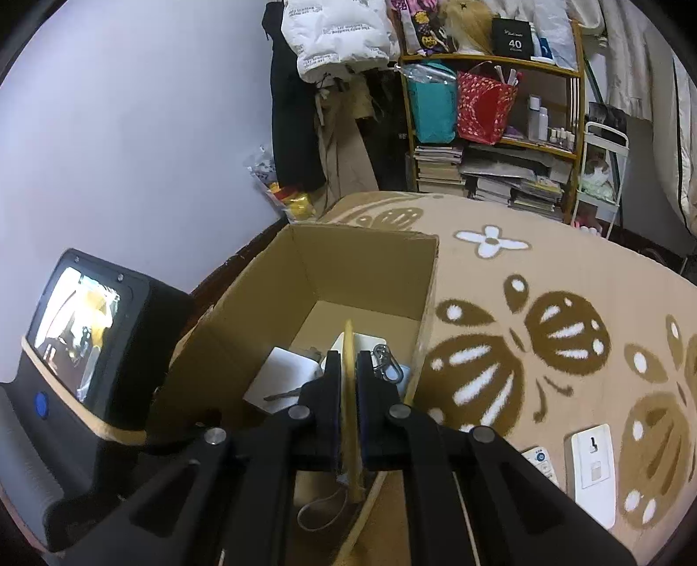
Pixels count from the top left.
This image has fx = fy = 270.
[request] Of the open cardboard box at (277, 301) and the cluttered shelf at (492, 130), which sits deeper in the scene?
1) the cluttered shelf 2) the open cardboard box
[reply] 1
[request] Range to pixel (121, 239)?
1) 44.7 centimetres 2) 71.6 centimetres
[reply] 2
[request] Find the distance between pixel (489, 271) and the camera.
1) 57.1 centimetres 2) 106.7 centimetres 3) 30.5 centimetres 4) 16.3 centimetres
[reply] 3
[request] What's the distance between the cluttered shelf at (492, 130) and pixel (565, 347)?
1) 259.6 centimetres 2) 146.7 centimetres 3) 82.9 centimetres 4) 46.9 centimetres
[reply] 3
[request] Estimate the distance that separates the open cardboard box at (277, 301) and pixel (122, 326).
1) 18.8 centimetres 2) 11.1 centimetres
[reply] 1
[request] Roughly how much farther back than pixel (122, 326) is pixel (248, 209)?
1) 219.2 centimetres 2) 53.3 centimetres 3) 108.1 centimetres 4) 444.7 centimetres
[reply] 3
